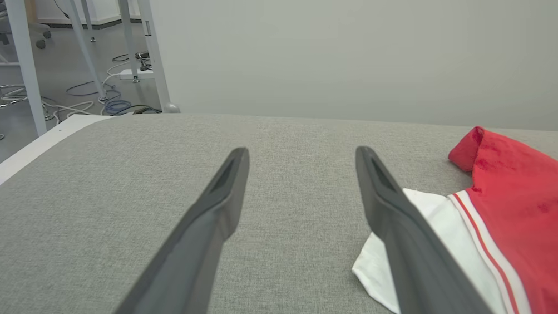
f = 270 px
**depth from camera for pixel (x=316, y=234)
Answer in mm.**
248 mm

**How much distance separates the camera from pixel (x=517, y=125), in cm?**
63.8 cm

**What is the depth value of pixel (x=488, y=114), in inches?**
24.9 in

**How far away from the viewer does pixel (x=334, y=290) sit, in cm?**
21.0 cm

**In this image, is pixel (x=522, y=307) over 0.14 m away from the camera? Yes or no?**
yes

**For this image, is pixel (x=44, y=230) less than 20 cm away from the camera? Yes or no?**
no

